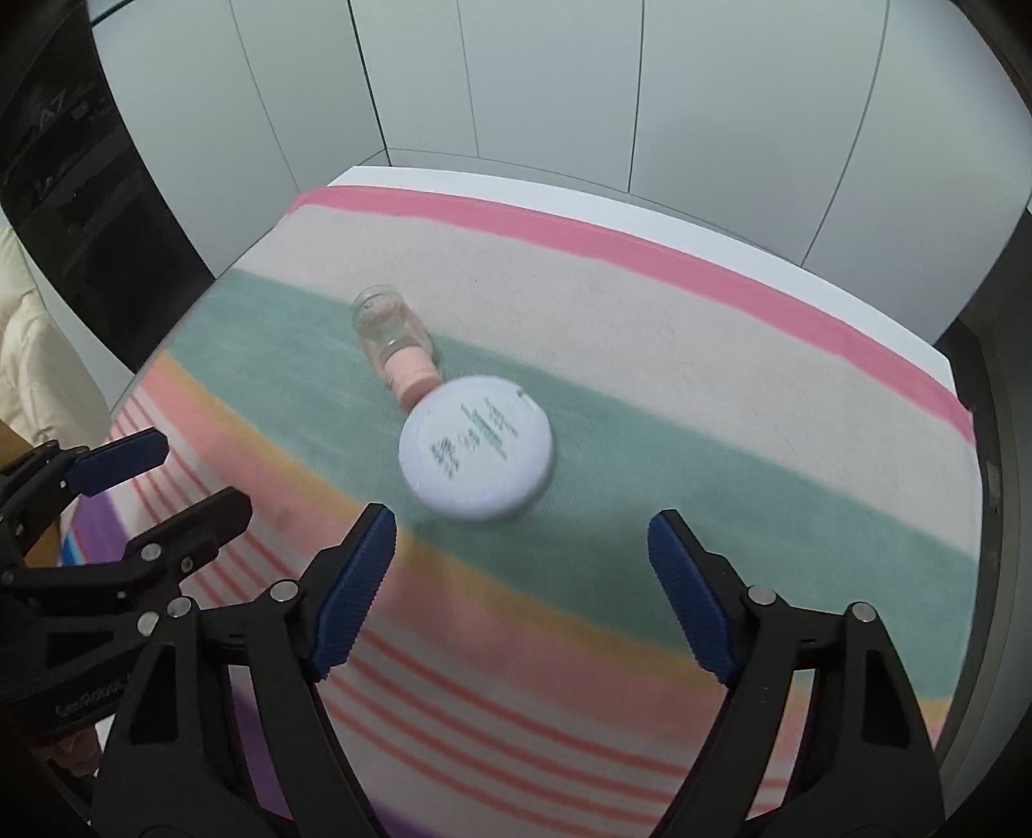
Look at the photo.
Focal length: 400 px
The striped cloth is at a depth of eleven centimetres.
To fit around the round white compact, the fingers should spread six centimetres.
